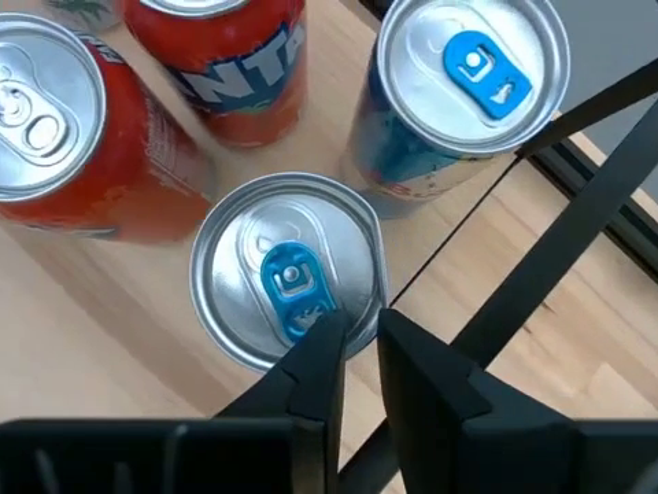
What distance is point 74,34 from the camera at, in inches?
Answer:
Maybe 5.0 in.
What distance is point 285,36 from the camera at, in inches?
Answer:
Maybe 6.0 in.
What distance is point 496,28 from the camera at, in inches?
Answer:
Maybe 4.8 in.
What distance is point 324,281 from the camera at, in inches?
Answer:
Maybe 4.6 in.
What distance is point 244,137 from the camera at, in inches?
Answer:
Maybe 8.9 in.
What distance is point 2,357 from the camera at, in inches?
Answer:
Maybe 11.2 in.
